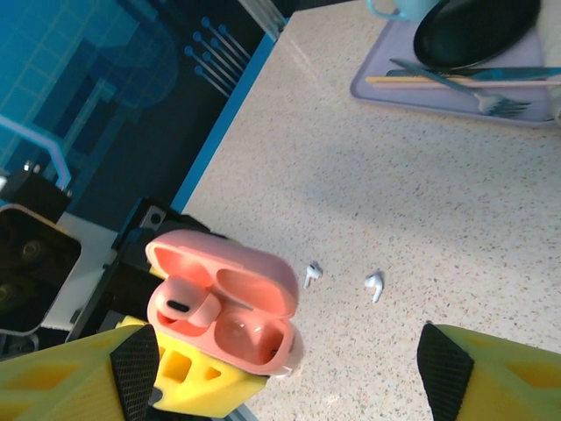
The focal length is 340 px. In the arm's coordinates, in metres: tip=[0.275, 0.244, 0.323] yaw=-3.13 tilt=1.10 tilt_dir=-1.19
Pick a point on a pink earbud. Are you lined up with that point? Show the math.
Pink earbud: at (181, 300)
Spot straight below the gripper: (483, 390)
Gap right in the picture ≈ -0.040 m
Gap up in the picture ≈ 0.016 m
Picture right, in the arm's axes = (cos(yaw), sin(yaw)) = (cos(-3.13), sin(-3.13)) = (-1.000, -0.012)
Picture up, in the arm's axes = (-sin(yaw), cos(yaw)) = (0.012, -1.000)
Move = gap right × picture right + gap up × picture up = -0.040 × (-1.000, -0.012) + 0.016 × (0.012, -1.000) = (0.040, -0.016) m
Target = tip + move = (0.275, 0.244) + (0.040, -0.016) = (0.315, 0.228) m
Length of the move = √(0.040² + (-0.016)²) = 0.043 m
Lined up (within 0.02 m)? 0.043 ≥ 0.02, so no
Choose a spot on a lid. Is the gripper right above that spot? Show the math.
Lid: at (248, 276)
Spot straight below the gripper: (483, 390)
Gap right in the picture ≈ -0.014 m
Gap up in the picture ≈ 0.021 m
Picture right, in the arm's axes = (cos(yaw), sin(yaw)) = (cos(-3.13), sin(-3.13)) = (-1.000, -0.012)
Picture up, in the arm's axes = (-sin(yaw), cos(yaw)) = (0.012, -1.000)
Move = gap right × picture right + gap up × picture up = -0.014 × (-1.000, -0.012) + 0.021 × (0.012, -1.000) = (0.014, -0.021) m
Target = tip + move = (0.275, 0.244) + (0.014, -0.021) = (0.289, 0.223) m
Length of the move = √(0.014² + (-0.021)²) = 0.025 m
Lined up (within 0.02 m)? 0.025 ≥ 0.02, so no
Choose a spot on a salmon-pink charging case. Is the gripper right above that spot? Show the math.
Salmon-pink charging case: at (226, 297)
Spot straight below the gripper: (483, 390)
Gap right in the picture ≈ -0.031 m
Gap up in the picture ≈ 0.018 m
Picture right, in the arm's axes = (cos(yaw), sin(yaw)) = (cos(-3.13), sin(-3.13)) = (-1.000, -0.012)
Picture up, in the arm's axes = (-sin(yaw), cos(yaw)) = (0.012, -1.000)
Move = gap right × picture right + gap up × picture up = -0.031 × (-1.000, -0.012) + 0.018 × (0.012, -1.000) = (0.031, -0.018) m
Target = tip + move = (0.275, 0.244) + (0.031, -0.018) = (0.306, 0.226) m
Length of the move = √(0.031² + (-0.018)²) = 0.036 m
Lined up (within 0.02 m)? 0.036 ≥ 0.02, so no
